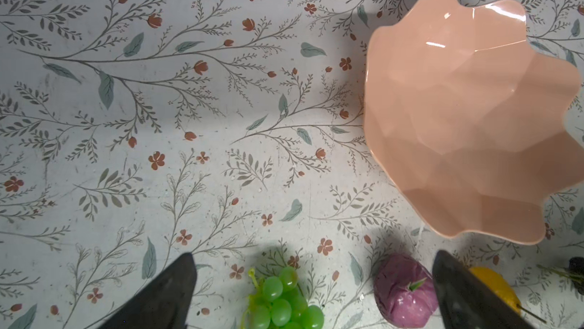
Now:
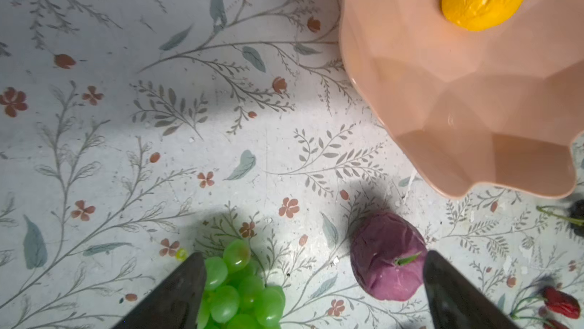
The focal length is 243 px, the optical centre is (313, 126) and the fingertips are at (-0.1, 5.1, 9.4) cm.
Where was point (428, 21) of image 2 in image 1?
[424, 112]
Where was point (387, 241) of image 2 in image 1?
[401, 273]
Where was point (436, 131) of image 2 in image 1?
[434, 190]
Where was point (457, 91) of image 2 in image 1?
[449, 161]
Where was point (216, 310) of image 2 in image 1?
[275, 315]
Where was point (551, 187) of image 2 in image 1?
[527, 236]
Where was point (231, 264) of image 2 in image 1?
[285, 283]
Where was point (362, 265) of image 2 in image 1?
[383, 293]
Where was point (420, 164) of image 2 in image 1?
[422, 213]
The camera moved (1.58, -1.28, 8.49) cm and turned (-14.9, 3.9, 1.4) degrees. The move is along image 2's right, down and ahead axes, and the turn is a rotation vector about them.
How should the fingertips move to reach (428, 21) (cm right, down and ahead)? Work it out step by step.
Match in image 1: (424, 112)
Lens distortion: small, but non-square pixels can throw off triangulation
Depth by eye ≈ 21.0 cm
Right of the camera ≈ 10.0 cm
Down from the camera ≈ -8.5 cm
Offset = (right, down, depth) - fingertips = (10.0, -8.5, 21.0) - (-0.1, 5.1, 9.4) = (10.1, -13.6, 11.6) cm
Between the fingers? no
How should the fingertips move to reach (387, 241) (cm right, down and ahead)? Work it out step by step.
Match in image 1: (401, 273)
Lens distortion: small
Corrected for the turn = (401, 273) rotated by (14.9, -3.9, -1.4) degrees = (377, 193)
Parallax in y = 193 - 241 = -48 px
Pixels from centre = 193 - 126 = 67 px
Depth = (focal length · move down - pixels from centre · move ahead) / parallax = (243 · (-1.28) - 67 · 8.49) / (-48) = (-311.04 - 568.83) / (-48) = -879.87 / (-48) = 18.3 cm
Right of the camera ≈ 5.6 cm
Down from the camera ≈ 8.1 cm
Offset = (right, down, depth) - fingertips = (5.6, 8.1, 18.3) - (-0.1, 5.1, 9.4) = (5.7, 3.0, 8.9) cm
Between the fingers? no
